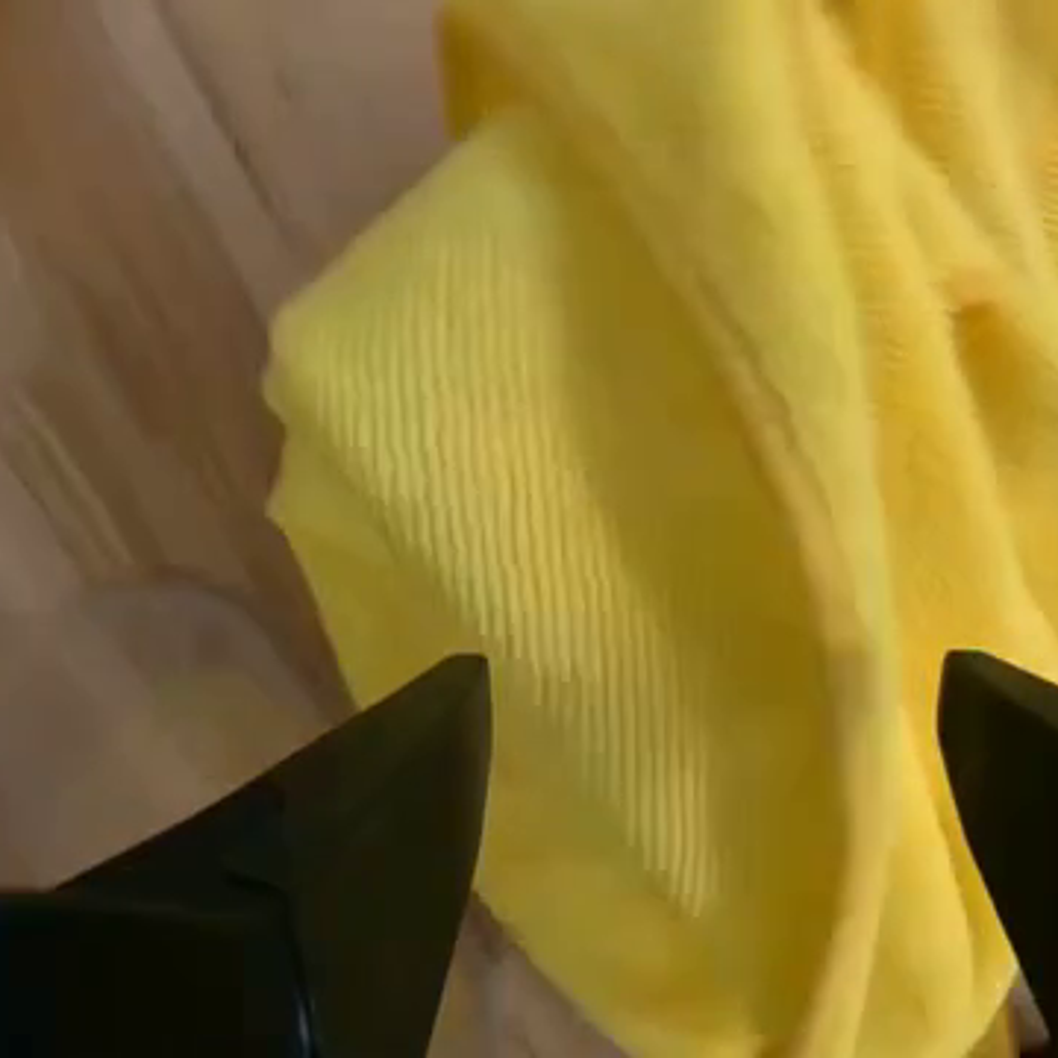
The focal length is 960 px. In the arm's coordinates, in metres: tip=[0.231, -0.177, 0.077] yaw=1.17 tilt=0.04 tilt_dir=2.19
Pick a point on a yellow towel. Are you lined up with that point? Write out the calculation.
Yellow towel: pixel (956, 180)
Spot straight below the gripper: (682, 484)
Error right in the picture ~ 0.041 m
Error up in the picture ~ 0.057 m
Picture right, in the arm's axes = (cos(yaw), sin(yaw)) = (cos(1.17), sin(1.17)) = (0.390, 0.921)
Picture up, in the arm's axes = (-sin(yaw), cos(yaw)) = (-0.921, 0.390)
Move = error right * picture right + error up * picture up = 0.041 * (0.390, 0.921) + 0.057 * (-0.921, 0.390) = (-0.037, 0.060) m
Target = tip + move = (0.231, -0.177) + (-0.037, 0.060) = (0.194, -0.117) m
Distance to move = sqrt((-0.037)**2 + 0.060**2) = 0.070 m
Lined up (within 0.02 m)? 0.070 >= 0.02, so no
